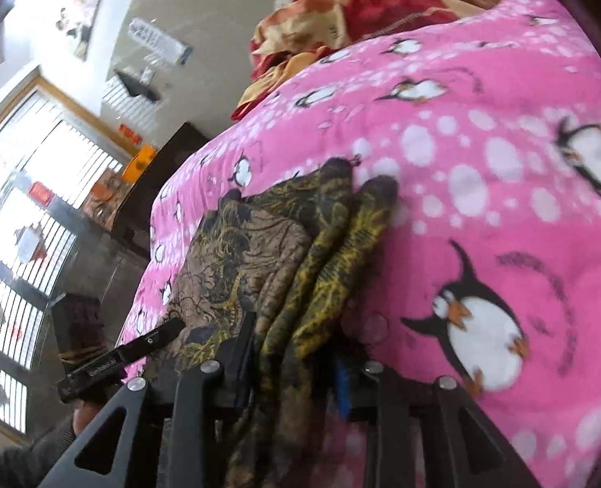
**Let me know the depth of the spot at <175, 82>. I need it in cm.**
123.4 cm

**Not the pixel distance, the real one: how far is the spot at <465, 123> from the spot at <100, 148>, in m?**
2.797 m

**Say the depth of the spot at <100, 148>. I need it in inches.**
68.4 in

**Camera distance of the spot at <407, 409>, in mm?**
55 mm

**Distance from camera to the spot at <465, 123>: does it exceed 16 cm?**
no

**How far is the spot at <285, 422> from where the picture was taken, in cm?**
7.4 cm

